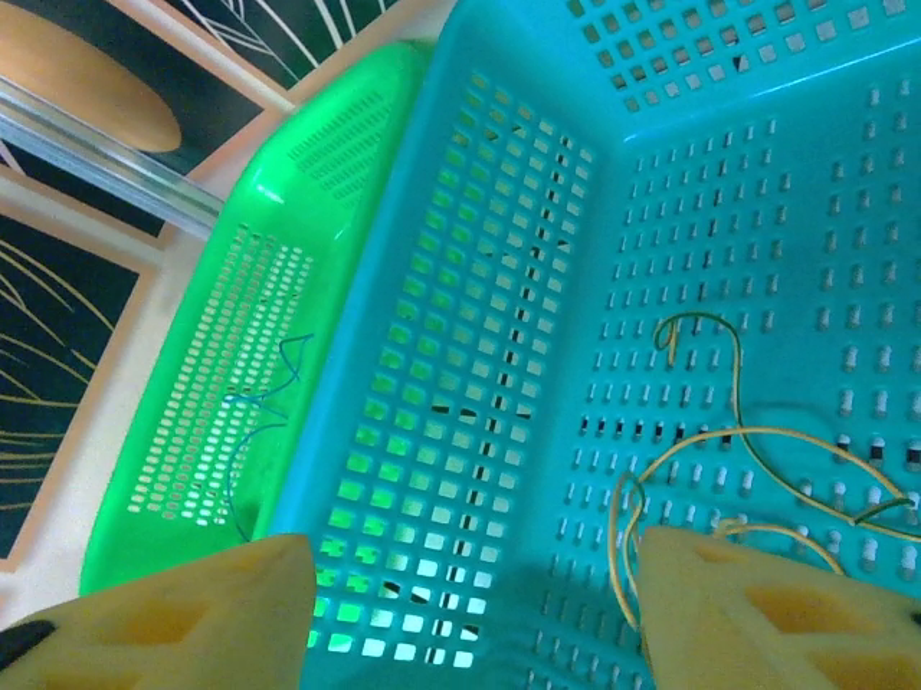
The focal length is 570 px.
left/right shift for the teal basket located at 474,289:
Right: 0.003 metres
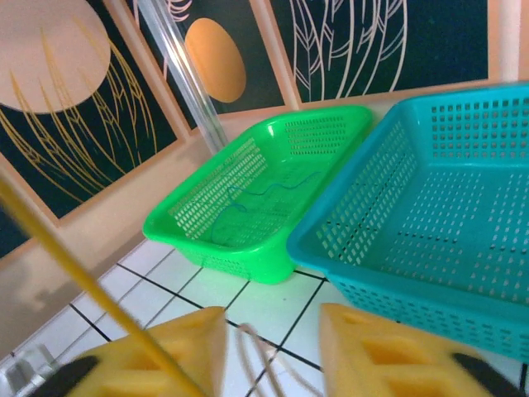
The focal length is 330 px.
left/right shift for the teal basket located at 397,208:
Right: 0.177 metres
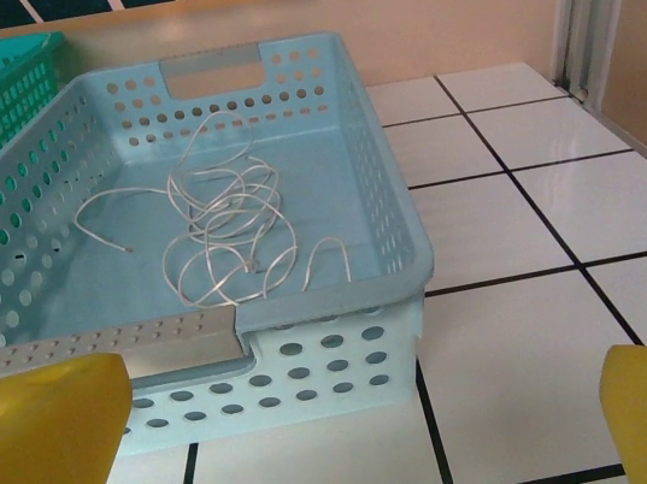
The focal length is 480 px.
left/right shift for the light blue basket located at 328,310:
Left: 0.009 metres
